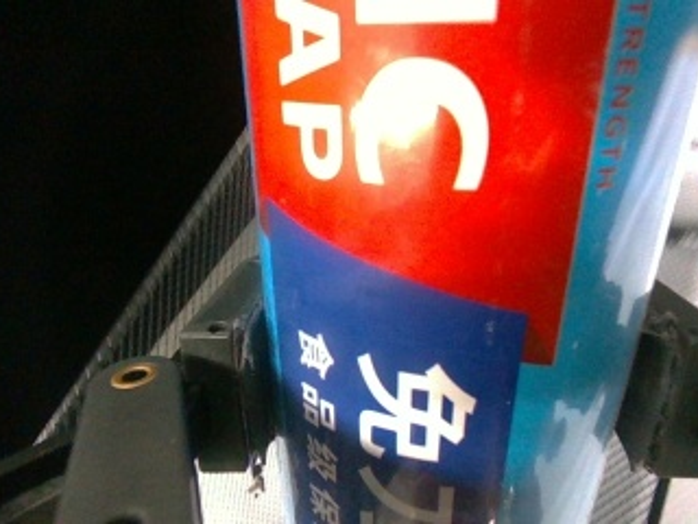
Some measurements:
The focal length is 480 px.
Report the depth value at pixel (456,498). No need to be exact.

6 centimeters

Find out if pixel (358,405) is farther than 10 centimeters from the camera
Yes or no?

no

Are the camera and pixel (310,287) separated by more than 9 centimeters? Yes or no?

no

